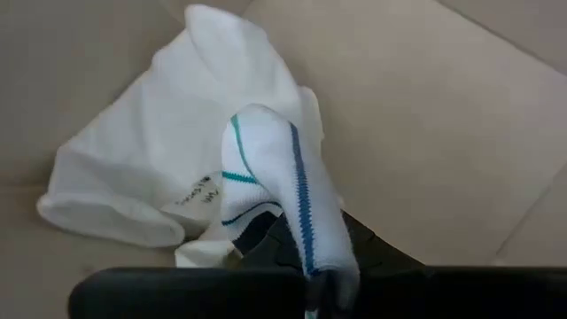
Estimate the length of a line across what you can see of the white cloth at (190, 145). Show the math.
True size ~ 14.5 cm
Edge pixels: (106, 237), (275, 52)
Apparent size = sqrt((275 - 106)**2 + (237 - 52)**2) = 251 px
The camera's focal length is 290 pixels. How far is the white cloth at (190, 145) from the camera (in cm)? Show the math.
Depth = focal length * true size / apparent size = 290 * 14.5 / 251 = 16.8 cm
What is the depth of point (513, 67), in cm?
20.9
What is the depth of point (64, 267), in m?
0.138
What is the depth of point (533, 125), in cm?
20.5
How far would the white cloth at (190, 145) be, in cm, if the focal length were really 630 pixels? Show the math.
Depth = focal length * true size / apparent size = 630 * 14.5 / 251 = 36.4 cm
